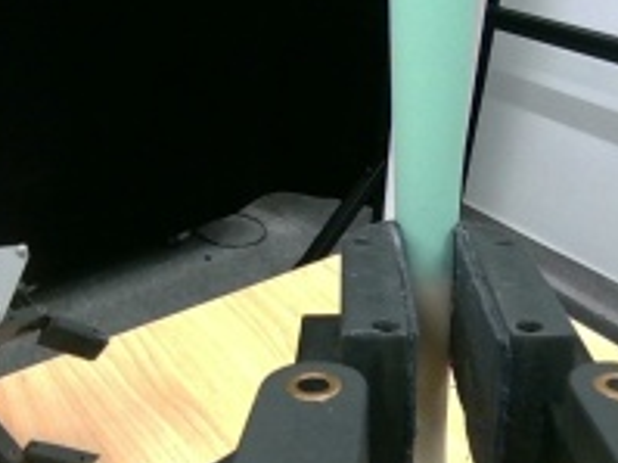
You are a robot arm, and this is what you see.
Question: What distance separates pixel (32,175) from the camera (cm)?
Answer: 147.8 centimetres

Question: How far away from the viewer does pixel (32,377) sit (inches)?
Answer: 21.6 inches

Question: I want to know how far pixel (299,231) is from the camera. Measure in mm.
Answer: 1957 millimetres

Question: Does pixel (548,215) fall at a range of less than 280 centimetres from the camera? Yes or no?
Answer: yes

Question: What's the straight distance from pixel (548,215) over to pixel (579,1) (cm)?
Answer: 53.0 centimetres

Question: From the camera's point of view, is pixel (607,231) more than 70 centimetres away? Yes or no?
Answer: yes

